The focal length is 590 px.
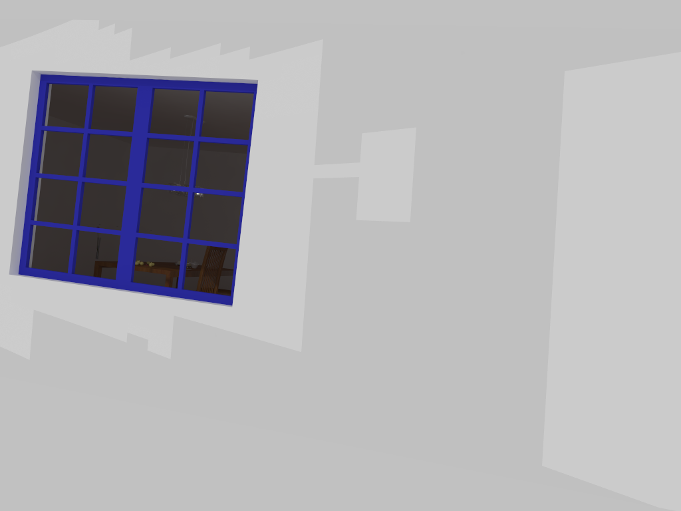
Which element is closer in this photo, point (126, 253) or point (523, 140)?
point (523, 140)

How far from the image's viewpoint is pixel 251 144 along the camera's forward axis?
3.69 m

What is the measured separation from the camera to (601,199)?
318 centimetres

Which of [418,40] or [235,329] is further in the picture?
[235,329]

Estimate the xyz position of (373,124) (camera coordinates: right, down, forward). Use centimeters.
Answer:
(20, -78, 350)

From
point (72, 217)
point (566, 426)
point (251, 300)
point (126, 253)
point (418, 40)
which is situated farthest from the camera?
point (72, 217)

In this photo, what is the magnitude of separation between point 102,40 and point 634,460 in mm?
4133

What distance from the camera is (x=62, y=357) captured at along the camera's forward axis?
399cm

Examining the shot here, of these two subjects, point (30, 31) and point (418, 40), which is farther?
point (30, 31)

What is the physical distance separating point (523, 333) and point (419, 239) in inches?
30.6

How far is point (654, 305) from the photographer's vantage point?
310cm

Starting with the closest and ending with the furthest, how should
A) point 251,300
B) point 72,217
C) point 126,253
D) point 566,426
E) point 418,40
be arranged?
point 566,426 → point 418,40 → point 251,300 → point 126,253 → point 72,217

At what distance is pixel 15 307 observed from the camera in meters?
4.10

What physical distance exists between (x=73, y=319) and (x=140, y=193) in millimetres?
962

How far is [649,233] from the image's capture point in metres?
3.12

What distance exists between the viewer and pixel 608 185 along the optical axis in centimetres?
317

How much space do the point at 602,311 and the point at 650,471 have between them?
2.82 ft

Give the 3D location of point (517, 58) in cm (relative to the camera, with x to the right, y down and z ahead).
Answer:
(99, -110, 330)

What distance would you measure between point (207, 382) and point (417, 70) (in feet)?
7.55

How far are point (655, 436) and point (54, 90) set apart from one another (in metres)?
6.31

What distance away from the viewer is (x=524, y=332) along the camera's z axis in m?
3.26

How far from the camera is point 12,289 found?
4.10m

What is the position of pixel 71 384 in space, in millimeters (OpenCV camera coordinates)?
(-1811, 866, 3970)
